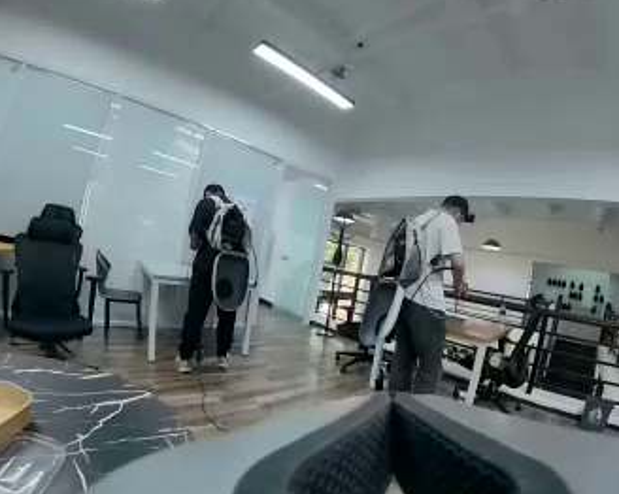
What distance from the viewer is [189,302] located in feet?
7.47

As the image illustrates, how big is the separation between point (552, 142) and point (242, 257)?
10.835ft

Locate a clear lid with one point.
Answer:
(19, 477)

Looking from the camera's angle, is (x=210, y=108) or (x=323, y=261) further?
(x=323, y=261)

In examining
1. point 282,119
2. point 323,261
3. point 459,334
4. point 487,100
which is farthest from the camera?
point 323,261

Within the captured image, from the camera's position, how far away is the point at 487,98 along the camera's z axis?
284.7 cm

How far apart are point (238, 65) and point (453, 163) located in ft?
9.82

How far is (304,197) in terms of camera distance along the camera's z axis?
481.9cm

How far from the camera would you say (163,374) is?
2124 mm

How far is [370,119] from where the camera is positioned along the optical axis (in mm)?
4261

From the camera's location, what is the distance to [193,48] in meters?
3.05

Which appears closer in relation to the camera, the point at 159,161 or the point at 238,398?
the point at 238,398

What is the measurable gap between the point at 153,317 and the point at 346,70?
8.955 ft

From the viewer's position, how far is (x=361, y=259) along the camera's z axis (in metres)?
5.27

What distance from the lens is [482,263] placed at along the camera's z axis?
4158 millimetres

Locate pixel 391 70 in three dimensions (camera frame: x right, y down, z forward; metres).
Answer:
(0.915, -2.217, 3.133)

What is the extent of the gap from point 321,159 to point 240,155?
1.30m

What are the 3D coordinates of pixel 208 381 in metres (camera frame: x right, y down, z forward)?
(-0.836, 1.048, 2.164)
